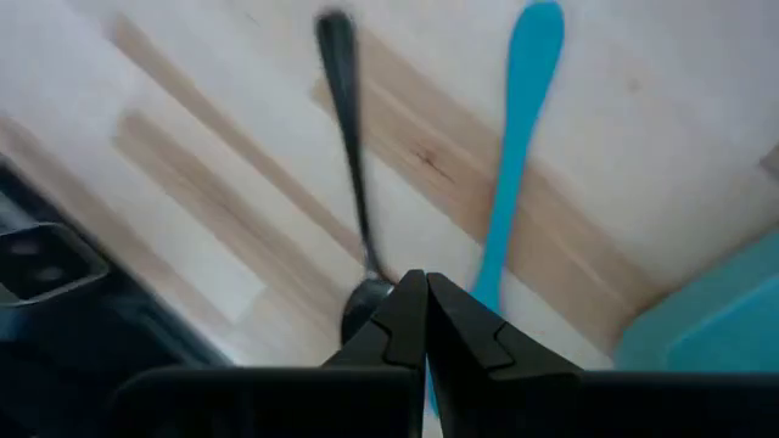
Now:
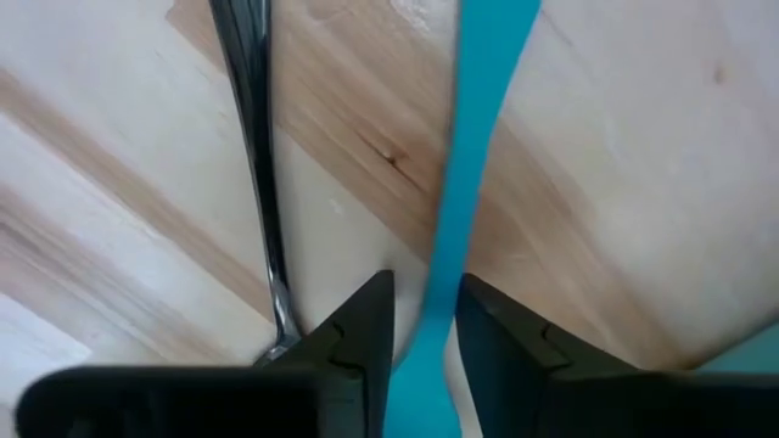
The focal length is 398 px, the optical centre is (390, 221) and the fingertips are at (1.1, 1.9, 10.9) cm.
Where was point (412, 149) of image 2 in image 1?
[438, 152]
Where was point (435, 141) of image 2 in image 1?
[452, 147]
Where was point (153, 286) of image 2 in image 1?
[296, 240]
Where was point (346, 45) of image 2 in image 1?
[395, 96]
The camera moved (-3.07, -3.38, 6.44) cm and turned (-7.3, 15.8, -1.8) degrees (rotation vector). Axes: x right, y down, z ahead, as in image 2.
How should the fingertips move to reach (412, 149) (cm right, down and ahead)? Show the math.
In image 1: (438, 152)
Lens distortion: small
Without the rotation = (438, 152) rotated by (7.3, -15.8, 1.8) degrees = (330, 97)
Disparity in x = 330 - 412 = -82 px
Pixels from centre = 330 - 390 = -60 px
Depth = (focal length * move right - pixels from centre * move ahead) / disparity = (398 * (-3.07) - (-60) * 6.44) / (-82) = (-1221.86 - (-386.4)) / (-82) = -835.46 / (-82) = 10.2 cm
Right of the camera = (x - centre x) * depth / focal length = (412 - 390) * 10.2 / 398 = 0.6 cm
Down from the camera = (y - centre y) * depth / focal length = (149 - 221) * 10.2 / 398 = -1.8 cm
Offset = (right, down, depth) - fingertips = (0.6, -1.8, 10.2) - (1.1, 1.9, 10.9) = (-0.5, -3.7, -0.7) cm
Between the fingers? no
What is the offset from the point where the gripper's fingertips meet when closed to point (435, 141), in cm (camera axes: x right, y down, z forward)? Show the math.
In image 1: (452, 147)
Lens distortion: small
Without the rotation = (452, 147) rotated by (7.3, -15.8, 1.8) degrees = (345, 94)
Disparity in x = 345 - 435 = -90 px
Pixels from centre = 345 - 390 = -45 px
Depth = (focal length * move right - pixels from centre * move ahead) / disparity = (398 * (-3.07) - (-45) * 6.44) / (-90) = (-1221.86 - (-289.8)) / (-90) = -932.06 / (-90) = 10.4 cm
Right of the camera = (x - centre x) * depth / focal length = (435 - 390) * 10.4 / 398 = 1.2 cm
Down from the camera = (y - centre y) * depth / focal length = (141 - 221) * 10.4 / 398 = -2.1 cm
Offset = (right, down, depth) - fingertips = (1.2, -2.1, 10.4) - (1.1, 1.9, 10.9) = (0.1, -4.0, -0.5) cm
Between the fingers? no
